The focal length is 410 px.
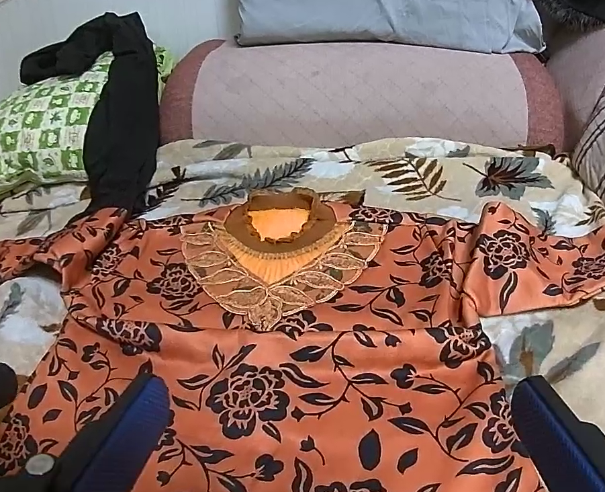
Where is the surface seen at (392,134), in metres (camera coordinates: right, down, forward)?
(0.156, -0.196, 0.697)

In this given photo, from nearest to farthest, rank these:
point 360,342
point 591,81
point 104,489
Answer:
point 104,489 → point 360,342 → point 591,81

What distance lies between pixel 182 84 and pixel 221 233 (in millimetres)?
390

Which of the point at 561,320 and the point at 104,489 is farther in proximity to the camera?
the point at 561,320

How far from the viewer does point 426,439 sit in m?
0.288

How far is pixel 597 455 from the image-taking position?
0.062 metres

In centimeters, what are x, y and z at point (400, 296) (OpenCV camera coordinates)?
(10.5, 5.5, 43.5)

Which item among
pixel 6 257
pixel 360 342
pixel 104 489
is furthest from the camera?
pixel 6 257

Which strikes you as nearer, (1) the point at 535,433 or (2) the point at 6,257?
(1) the point at 535,433

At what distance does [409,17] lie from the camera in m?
0.704

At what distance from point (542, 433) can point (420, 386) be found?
0.270 metres

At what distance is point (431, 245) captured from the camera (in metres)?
0.495

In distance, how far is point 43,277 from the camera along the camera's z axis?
18.47 inches

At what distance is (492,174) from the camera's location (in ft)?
2.088

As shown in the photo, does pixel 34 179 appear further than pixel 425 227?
Yes

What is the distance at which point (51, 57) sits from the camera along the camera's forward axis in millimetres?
670

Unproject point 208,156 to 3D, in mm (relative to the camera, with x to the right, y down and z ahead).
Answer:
(-171, -159, 721)

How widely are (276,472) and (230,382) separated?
9.5 cm

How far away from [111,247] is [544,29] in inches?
38.26

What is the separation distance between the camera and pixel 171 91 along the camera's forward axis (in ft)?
2.504

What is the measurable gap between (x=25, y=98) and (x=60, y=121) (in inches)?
5.31

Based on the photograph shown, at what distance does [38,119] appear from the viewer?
24.23 inches

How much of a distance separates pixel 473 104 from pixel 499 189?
0.582 feet
